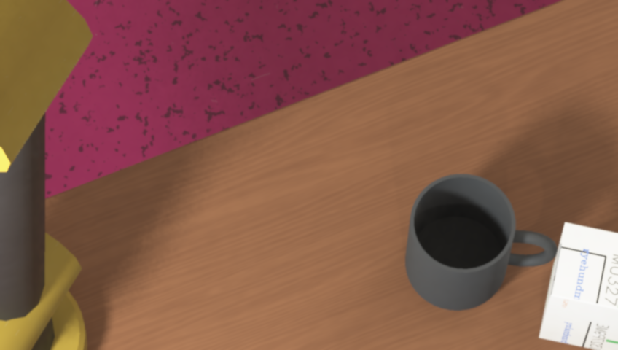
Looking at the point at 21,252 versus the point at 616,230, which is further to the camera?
the point at 616,230

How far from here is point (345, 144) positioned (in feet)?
7.431

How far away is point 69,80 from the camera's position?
10.411 feet

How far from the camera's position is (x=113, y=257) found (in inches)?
87.65

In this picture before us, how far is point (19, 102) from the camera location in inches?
62.60

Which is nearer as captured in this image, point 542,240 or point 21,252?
point 21,252

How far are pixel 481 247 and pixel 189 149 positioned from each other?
0.834 feet

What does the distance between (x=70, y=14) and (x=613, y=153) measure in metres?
0.769

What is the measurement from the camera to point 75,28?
161.2 cm

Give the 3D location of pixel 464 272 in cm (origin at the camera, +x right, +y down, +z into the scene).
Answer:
(12.1, 7.6, 212.8)

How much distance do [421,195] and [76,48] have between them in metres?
0.583

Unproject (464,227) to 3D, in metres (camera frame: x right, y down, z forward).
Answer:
(0.127, 0.043, 2.234)

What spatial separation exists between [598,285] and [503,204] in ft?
0.344

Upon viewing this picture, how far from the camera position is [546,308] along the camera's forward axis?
2168 millimetres

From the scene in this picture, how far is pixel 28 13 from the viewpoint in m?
1.593

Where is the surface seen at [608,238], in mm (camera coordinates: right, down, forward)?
(233, 50, 2125)

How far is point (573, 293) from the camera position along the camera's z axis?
2108 millimetres

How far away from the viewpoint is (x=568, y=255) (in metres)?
2.119

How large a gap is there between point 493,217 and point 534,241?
0.062m

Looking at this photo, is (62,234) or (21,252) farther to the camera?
(62,234)

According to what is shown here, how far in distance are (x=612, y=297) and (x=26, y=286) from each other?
1.506 ft
